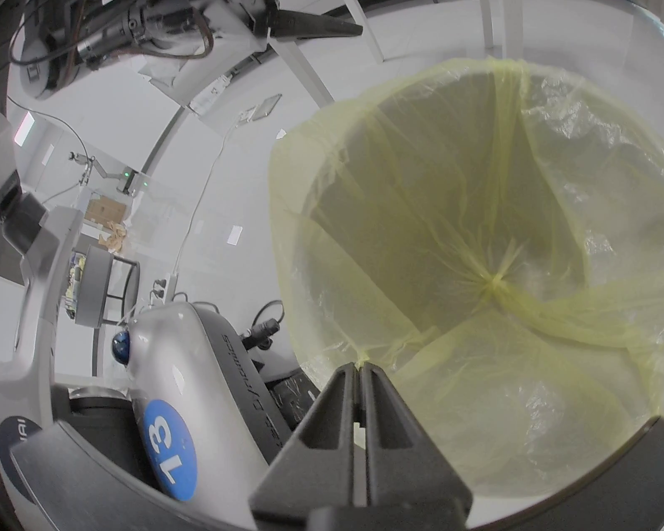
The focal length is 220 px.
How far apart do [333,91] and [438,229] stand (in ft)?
2.125

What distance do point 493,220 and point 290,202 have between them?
0.194 m

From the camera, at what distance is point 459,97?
0.101 metres

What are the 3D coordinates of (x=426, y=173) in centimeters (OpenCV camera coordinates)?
(7.1, -7.0, 14.7)

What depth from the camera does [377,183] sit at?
13.9 centimetres

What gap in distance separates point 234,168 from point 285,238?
30.88 inches

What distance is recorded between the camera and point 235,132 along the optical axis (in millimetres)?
864

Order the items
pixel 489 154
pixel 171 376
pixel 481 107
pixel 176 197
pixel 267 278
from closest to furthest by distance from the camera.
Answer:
pixel 481 107 → pixel 489 154 → pixel 171 376 → pixel 267 278 → pixel 176 197

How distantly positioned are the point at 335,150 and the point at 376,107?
0.040 m

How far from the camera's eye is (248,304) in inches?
19.55

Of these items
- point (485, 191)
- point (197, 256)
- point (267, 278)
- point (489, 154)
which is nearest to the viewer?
point (489, 154)

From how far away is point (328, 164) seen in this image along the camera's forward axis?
11.9cm

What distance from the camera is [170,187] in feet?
3.981

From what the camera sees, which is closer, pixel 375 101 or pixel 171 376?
pixel 375 101

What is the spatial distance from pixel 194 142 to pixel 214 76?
0.585 meters

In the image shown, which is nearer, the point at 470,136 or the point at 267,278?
the point at 470,136

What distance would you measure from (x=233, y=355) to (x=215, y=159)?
989mm

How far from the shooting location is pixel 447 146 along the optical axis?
0.130m

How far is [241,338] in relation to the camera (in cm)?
30.2

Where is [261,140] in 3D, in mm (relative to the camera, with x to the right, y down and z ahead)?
(-261, -439, 691)

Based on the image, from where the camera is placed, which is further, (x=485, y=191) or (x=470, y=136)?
(x=485, y=191)

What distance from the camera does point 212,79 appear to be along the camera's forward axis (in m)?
1.250

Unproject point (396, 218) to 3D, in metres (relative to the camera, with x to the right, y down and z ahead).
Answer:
(0.050, -0.037, 0.161)
